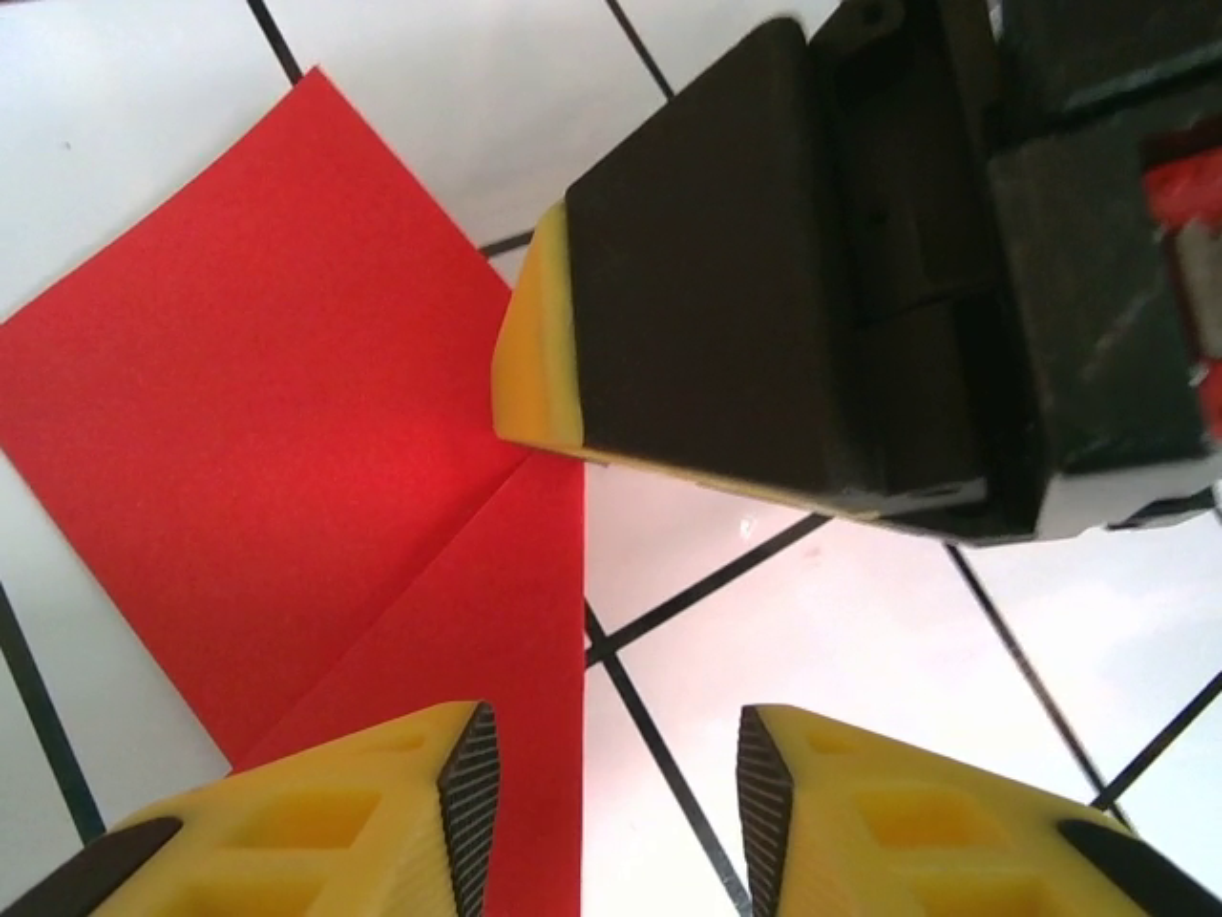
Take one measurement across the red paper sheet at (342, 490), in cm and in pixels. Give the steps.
Actual size: about 16.1 cm
Edge pixels: (145, 219), (579, 816)
Size in the image = sqrt((579 - 145)^2 + (816 - 219)^2) = 738 px
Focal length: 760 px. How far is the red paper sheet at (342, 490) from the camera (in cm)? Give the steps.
Depth = focal length * actual size / size in the image = 760 * 16.1 / 738 = 16.6 cm
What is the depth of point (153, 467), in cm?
15.5
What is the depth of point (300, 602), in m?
0.155
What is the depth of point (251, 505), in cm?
15.8
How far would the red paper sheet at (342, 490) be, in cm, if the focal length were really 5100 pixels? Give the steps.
Depth = focal length * actual size / size in the image = 5100 * 16.1 / 738 = 111.3 cm
